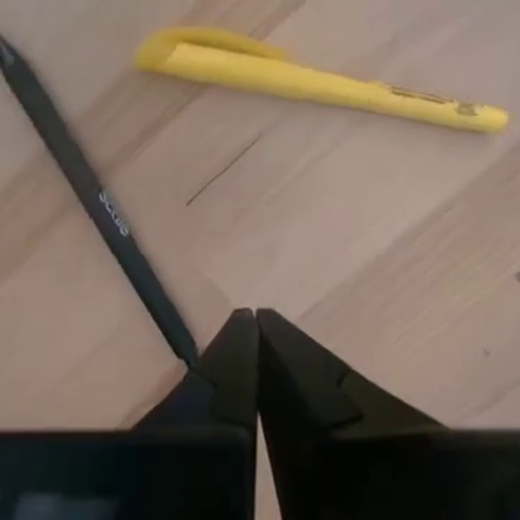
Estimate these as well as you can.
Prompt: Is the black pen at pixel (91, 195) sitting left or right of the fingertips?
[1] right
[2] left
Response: 2

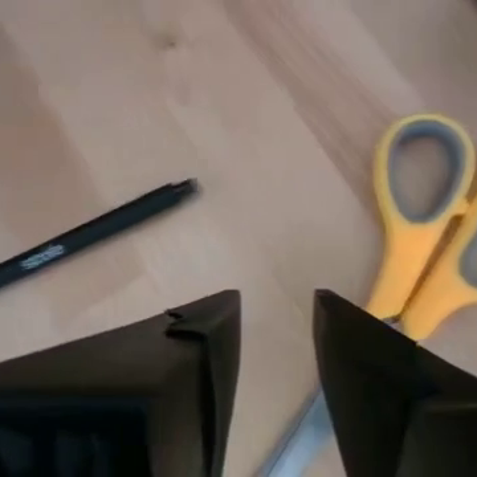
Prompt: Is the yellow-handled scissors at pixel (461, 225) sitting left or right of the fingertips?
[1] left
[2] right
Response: 2

